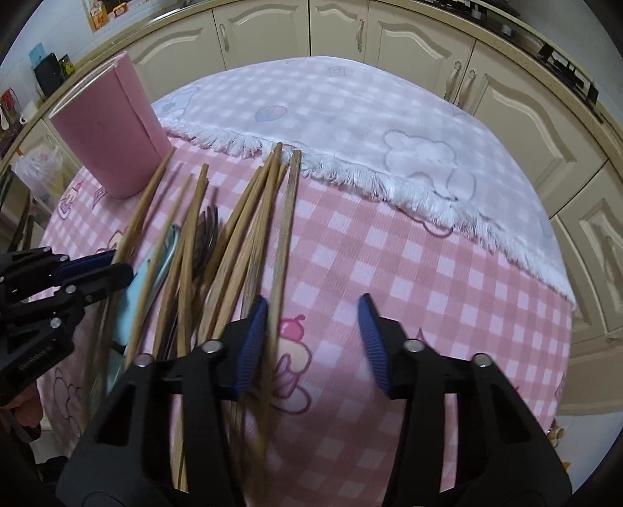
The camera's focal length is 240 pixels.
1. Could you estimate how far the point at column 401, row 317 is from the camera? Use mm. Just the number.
120
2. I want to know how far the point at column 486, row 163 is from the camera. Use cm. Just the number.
16.9
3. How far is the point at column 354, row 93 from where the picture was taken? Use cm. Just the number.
21.1
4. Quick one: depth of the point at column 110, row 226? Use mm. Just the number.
152
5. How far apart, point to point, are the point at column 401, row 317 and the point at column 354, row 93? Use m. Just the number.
0.212
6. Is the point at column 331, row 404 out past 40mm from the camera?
Yes.
